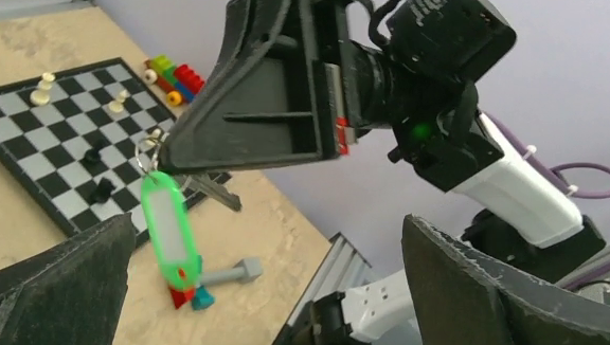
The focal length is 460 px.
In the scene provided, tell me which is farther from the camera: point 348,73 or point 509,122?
point 509,122

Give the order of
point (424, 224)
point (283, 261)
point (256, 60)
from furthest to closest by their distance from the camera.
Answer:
point (283, 261) → point (256, 60) → point (424, 224)

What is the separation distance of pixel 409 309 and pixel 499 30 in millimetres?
417

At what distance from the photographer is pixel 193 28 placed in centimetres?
89.9

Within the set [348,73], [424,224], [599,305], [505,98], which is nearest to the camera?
[599,305]

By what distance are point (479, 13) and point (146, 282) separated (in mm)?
559

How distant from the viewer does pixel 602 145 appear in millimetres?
705

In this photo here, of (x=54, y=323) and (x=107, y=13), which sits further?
(x=107, y=13)

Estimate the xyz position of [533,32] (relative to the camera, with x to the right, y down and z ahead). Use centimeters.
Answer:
(34.2, -21.0, 67.8)

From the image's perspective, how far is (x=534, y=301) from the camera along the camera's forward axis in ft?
0.266

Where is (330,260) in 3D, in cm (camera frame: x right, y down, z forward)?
(5.0, 17.4, 91.4)

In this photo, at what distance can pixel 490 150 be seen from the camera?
13.76 inches

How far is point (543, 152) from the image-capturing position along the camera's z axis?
74.3cm

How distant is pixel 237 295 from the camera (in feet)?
2.390

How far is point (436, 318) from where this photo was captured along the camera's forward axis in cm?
11.6

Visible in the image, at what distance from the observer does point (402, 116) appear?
1.058 ft

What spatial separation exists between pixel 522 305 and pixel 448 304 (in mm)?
30

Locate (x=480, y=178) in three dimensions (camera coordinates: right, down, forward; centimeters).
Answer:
(14.5, 0.5, 38.3)

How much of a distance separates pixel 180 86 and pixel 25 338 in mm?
840

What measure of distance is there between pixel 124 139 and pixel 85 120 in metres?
0.066

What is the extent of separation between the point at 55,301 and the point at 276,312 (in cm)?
69.4

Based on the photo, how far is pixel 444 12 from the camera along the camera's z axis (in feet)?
0.878

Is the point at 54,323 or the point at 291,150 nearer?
the point at 54,323
